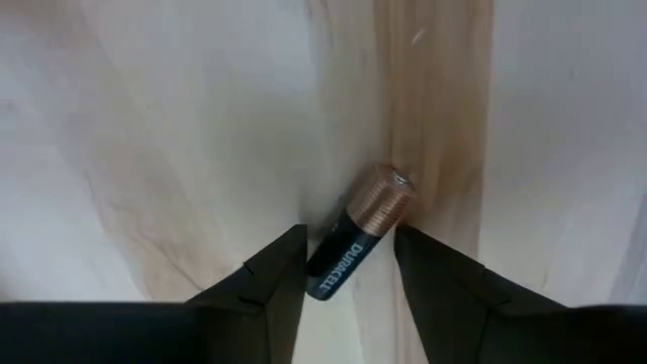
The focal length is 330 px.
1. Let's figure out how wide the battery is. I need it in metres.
0.012 m.
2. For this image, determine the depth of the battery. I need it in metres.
0.085 m.
